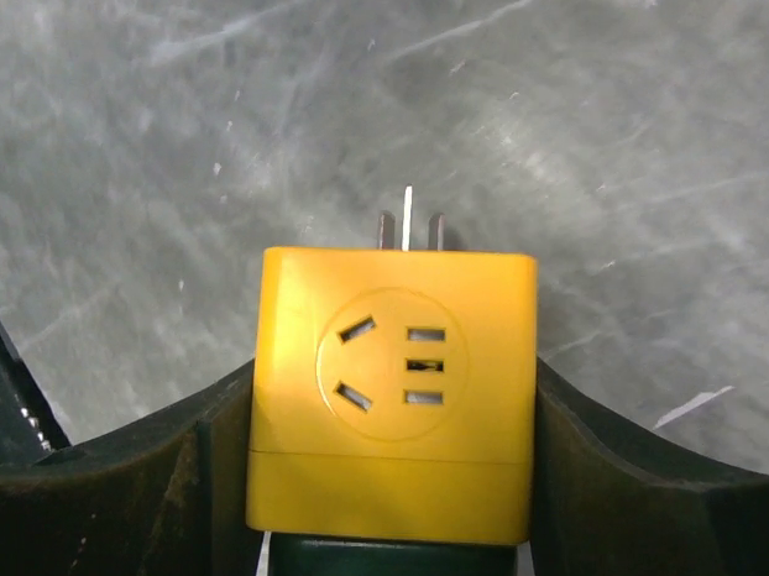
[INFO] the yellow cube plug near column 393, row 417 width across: 5.8 cm
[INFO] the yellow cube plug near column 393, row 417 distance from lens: 10.8 cm
